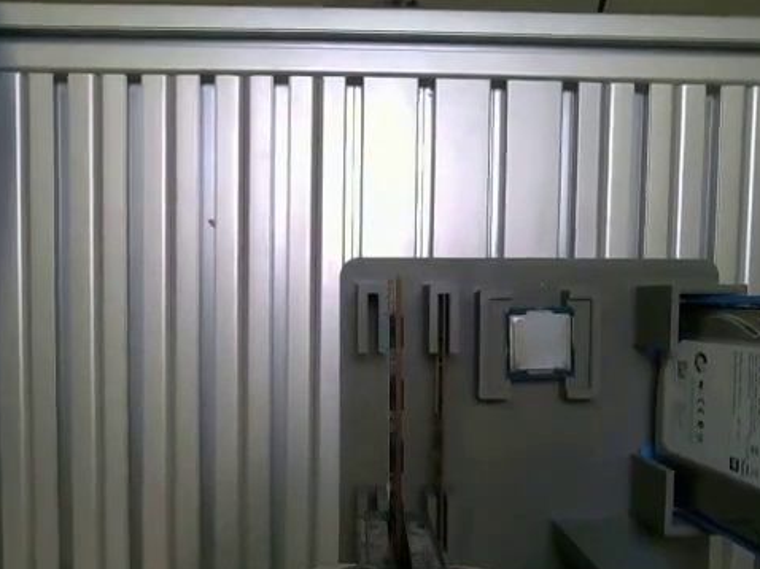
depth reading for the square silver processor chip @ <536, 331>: 0.33 meters
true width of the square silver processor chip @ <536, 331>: 0.03 meters
